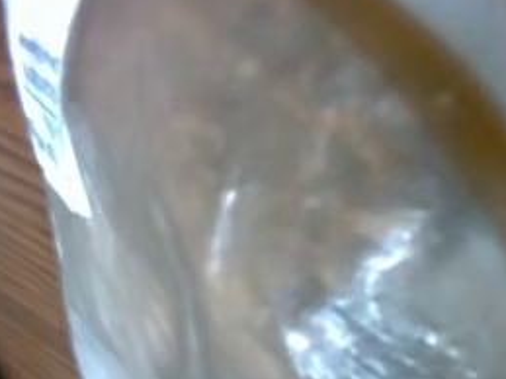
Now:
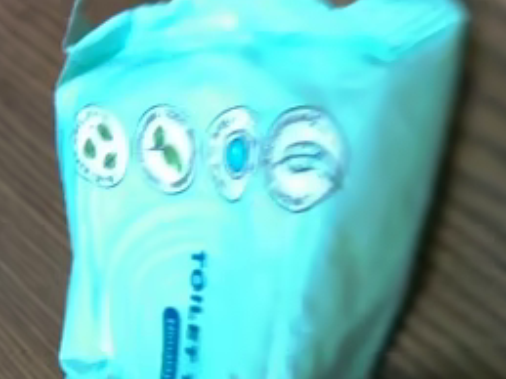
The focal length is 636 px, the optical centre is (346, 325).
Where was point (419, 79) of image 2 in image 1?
out of view
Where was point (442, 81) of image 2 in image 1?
out of view
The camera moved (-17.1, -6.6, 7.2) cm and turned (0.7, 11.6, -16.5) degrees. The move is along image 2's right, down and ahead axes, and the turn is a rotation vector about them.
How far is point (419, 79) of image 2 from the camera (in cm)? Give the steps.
In image 1: out of view, so can't triangulate
Estimated depth ≈ 8.8 cm
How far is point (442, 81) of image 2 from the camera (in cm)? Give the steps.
In image 1: out of view, so can't triangulate
Estimated depth ≈ 9.0 cm
